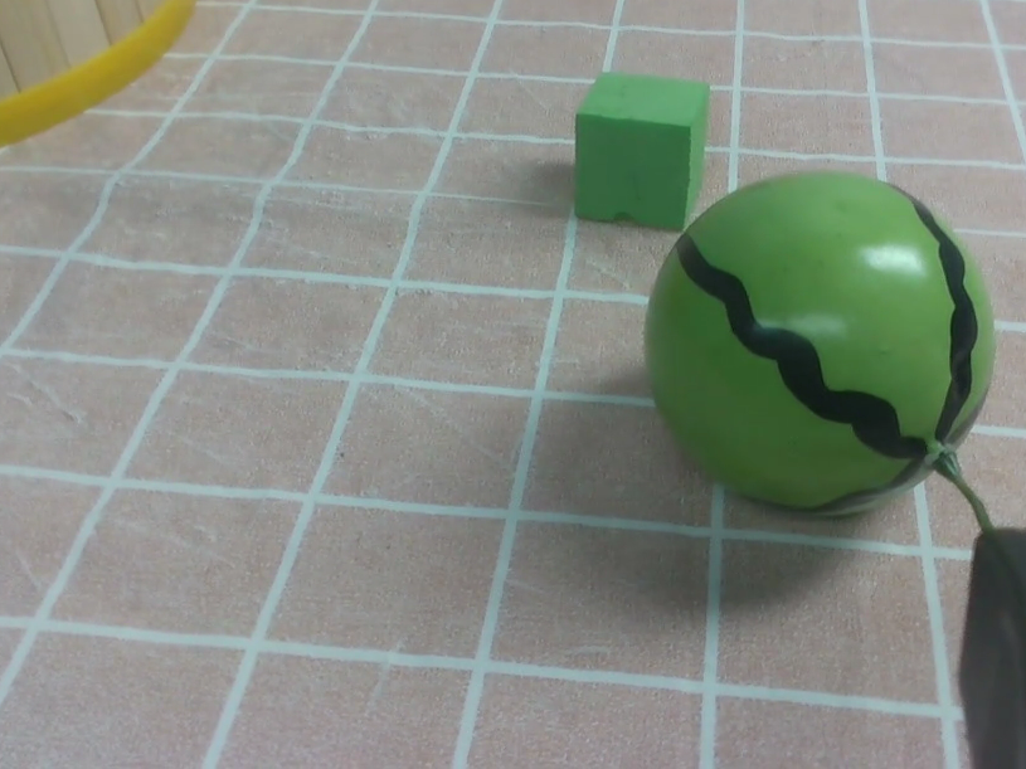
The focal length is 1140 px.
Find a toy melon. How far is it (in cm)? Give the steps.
Position in the image: (818, 330)
Edges: (644, 334), (994, 350)
Size in the image = √((994 − 644)² + (350 − 334)²) = 350 px
Physical size ≈ 7.4 cm
Depth = focal length × physical size ÷ size in the image = 1140 × 7.4 ÷ 350 = 24.1 cm
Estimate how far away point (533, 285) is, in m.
0.334
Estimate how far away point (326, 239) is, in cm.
35.0
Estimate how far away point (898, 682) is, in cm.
24.0
